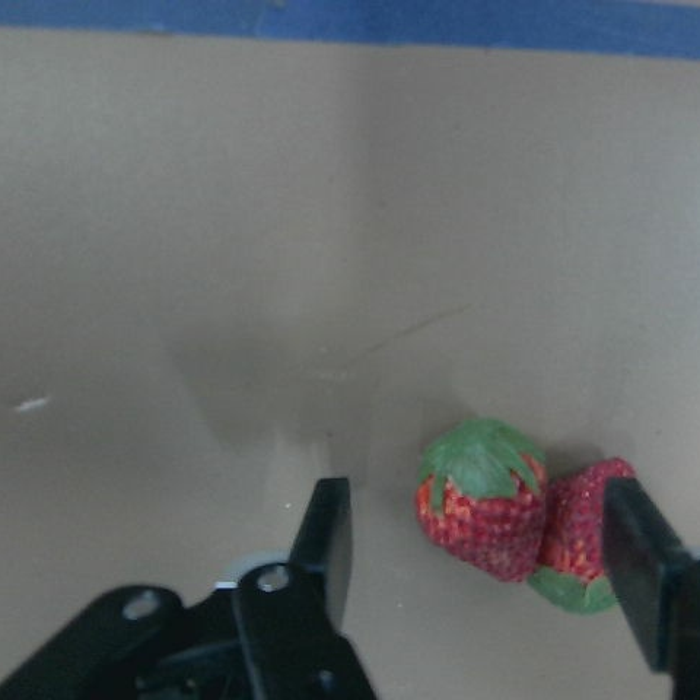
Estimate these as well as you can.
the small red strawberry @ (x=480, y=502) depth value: 15 centimetres
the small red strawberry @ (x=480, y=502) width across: 3 centimetres
